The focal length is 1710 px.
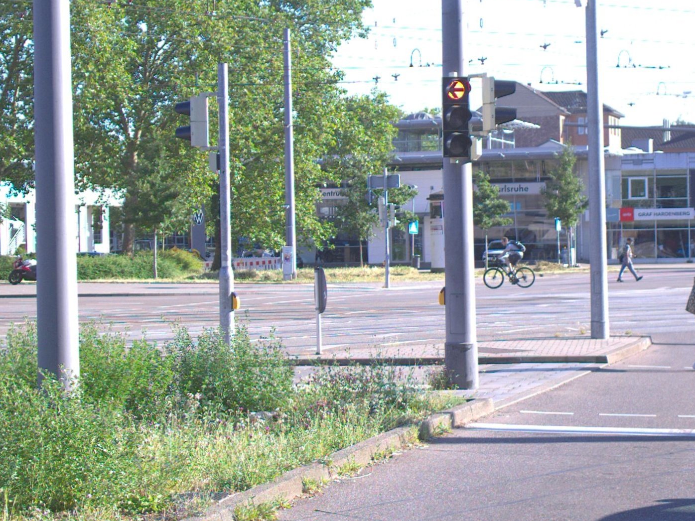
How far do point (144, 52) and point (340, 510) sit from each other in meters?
65.9

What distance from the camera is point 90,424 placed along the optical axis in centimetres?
880

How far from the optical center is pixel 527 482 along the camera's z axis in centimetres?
1068

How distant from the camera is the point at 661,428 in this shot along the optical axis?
1406cm

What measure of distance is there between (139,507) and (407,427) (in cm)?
402

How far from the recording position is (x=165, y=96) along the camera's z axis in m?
79.7

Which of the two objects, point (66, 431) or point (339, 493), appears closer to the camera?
point (66, 431)

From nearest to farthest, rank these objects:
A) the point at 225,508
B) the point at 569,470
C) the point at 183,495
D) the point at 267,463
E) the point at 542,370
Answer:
the point at 225,508
the point at 183,495
the point at 267,463
the point at 569,470
the point at 542,370

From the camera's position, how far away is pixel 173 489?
935cm

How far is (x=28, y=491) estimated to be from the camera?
9.02 metres

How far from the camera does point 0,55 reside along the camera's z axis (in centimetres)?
7261

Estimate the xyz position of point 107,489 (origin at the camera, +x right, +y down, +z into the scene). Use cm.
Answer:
(-125, 119, 888)

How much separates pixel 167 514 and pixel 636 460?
427cm

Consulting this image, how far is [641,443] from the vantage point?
1305cm

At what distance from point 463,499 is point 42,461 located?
8.49 feet

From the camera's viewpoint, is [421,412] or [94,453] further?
[421,412]

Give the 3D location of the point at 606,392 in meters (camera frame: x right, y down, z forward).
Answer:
(2.61, 1.33, 17.29)

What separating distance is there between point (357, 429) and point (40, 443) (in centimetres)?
317

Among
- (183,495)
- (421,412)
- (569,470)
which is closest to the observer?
(183,495)

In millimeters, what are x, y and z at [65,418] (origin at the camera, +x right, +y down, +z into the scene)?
(-1482, 822, 8943)

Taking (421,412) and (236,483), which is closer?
(236,483)

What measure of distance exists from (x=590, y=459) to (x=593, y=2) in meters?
13.4

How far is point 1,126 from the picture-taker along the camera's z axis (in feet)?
257
